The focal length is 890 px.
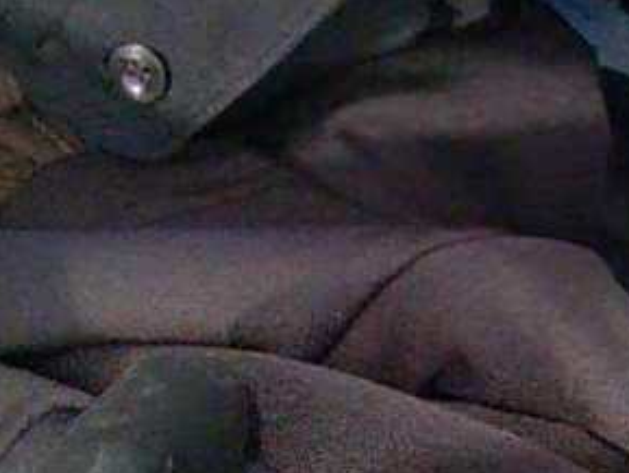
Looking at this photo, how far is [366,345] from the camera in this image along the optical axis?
0.386 feet

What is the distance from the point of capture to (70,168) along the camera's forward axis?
176mm

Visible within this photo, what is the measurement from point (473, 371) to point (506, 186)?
0.072 m

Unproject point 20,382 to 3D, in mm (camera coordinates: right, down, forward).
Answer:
(-37, 19, 121)

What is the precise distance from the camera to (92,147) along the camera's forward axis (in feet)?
0.570

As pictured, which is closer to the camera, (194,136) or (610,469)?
(610,469)

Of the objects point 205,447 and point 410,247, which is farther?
point 410,247

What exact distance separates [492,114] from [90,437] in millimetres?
115

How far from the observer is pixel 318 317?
0.118 metres

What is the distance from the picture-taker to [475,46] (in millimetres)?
179

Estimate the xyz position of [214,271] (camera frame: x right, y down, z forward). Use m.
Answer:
(-0.013, 0.005, 0.125)

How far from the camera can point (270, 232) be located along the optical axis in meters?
0.130

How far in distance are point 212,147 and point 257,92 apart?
1.4 centimetres

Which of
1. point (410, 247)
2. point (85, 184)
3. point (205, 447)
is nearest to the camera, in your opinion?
point (205, 447)

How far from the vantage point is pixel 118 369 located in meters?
0.126

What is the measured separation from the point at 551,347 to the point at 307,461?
0.031m

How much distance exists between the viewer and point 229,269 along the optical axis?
12.5 cm

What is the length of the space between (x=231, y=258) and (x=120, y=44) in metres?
0.047

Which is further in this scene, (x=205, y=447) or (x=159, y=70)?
(x=159, y=70)

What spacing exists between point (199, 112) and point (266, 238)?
0.036m

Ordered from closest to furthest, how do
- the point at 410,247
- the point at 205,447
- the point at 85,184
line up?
the point at 205,447
the point at 410,247
the point at 85,184

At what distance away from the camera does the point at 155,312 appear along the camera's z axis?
12.5 centimetres

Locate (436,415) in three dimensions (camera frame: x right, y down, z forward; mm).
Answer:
(14, 20, 100)
